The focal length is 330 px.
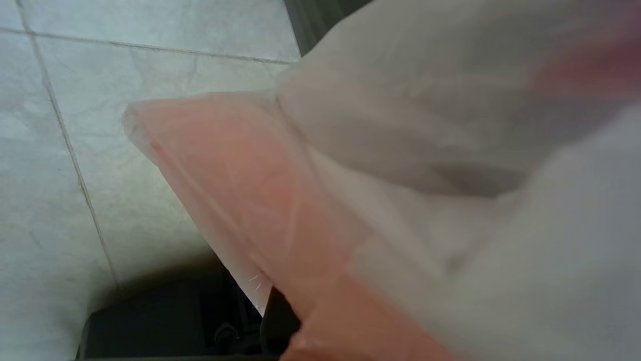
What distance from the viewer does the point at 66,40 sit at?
0.252m

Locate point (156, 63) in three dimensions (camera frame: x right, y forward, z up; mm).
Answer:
(-144, 285, 106)

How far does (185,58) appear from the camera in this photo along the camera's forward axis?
11.37 inches

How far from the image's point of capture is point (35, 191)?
0.343 meters

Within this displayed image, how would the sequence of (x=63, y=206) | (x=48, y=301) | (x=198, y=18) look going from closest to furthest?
(x=198, y=18) → (x=63, y=206) → (x=48, y=301)

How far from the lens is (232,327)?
38.9 cm

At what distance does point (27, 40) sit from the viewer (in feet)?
0.802

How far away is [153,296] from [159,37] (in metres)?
0.381

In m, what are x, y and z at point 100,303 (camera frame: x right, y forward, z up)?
(-0.357, 0.525, -0.195)

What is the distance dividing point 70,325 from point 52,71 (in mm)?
479

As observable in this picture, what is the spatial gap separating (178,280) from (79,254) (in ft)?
0.459

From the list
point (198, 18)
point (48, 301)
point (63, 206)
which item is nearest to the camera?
point (198, 18)

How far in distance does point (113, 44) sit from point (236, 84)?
105 mm

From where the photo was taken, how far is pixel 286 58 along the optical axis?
0.320 meters

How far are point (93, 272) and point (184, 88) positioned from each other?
0.335 meters

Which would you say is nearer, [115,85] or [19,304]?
[115,85]

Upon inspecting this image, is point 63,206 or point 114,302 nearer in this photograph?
point 63,206

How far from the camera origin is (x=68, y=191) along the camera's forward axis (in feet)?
1.165

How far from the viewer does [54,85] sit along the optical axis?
273 millimetres

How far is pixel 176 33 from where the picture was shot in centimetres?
27.2

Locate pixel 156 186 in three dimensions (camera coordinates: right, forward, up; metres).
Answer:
(-0.197, 0.391, -0.003)

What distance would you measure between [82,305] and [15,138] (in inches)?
13.28

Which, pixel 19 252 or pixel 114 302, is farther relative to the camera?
pixel 114 302
